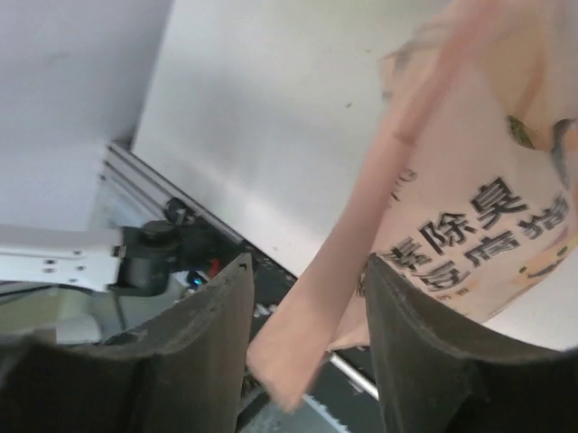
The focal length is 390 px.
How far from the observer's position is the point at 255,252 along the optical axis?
0.55 m

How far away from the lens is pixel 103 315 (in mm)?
778

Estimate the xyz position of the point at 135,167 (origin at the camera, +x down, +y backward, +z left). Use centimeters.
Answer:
(-8.7, -70.2, 27.0)

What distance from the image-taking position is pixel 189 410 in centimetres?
6.8

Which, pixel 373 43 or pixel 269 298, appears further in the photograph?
pixel 269 298

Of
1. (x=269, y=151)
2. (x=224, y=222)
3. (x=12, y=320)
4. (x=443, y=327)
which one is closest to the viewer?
(x=443, y=327)

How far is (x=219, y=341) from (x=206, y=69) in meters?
0.57

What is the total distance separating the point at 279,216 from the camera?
0.52 m

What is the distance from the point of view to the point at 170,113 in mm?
646

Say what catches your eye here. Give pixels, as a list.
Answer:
- bag [488,207]

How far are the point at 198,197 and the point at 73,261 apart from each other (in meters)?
0.21

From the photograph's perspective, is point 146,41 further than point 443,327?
Yes

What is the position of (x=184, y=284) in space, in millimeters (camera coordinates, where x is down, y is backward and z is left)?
(107, -625, 164)

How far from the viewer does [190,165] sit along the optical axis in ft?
2.04

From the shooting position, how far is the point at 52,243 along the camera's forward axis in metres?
0.44

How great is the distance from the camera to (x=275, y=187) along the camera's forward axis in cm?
52.1

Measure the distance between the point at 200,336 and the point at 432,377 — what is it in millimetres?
43

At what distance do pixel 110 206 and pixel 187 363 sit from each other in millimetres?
754
